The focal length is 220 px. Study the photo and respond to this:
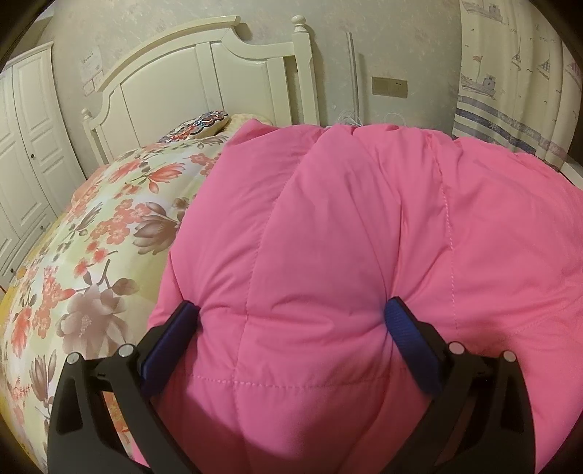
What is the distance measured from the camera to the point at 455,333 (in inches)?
3.28

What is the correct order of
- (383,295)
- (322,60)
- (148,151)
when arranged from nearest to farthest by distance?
1. (383,295)
2. (148,151)
3. (322,60)

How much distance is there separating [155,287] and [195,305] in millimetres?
95

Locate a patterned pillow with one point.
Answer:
(198, 126)

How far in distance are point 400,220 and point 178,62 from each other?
4.048ft

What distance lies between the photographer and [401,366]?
80 mm

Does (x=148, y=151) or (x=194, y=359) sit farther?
(x=148, y=151)

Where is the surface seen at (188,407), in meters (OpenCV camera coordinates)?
(-0.044, 0.072, 0.070)

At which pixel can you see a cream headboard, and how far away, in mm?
[204, 69], 784 mm

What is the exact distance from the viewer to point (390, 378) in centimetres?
7.8

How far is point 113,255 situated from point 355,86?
106.5cm

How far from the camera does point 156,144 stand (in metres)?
0.368

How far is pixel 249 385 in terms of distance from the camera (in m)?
0.077

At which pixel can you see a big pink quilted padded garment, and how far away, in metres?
(328, 225), 0.109 metres

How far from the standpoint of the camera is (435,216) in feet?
0.362

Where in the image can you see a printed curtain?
(510, 84)

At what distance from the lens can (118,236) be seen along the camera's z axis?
18.3 centimetres

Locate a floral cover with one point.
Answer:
(95, 233)

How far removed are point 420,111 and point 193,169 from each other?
1.087 m

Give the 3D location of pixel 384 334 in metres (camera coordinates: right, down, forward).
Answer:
(0.044, 0.044, 0.093)

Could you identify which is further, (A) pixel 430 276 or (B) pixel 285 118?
(B) pixel 285 118

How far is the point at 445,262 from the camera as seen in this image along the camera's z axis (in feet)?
0.329
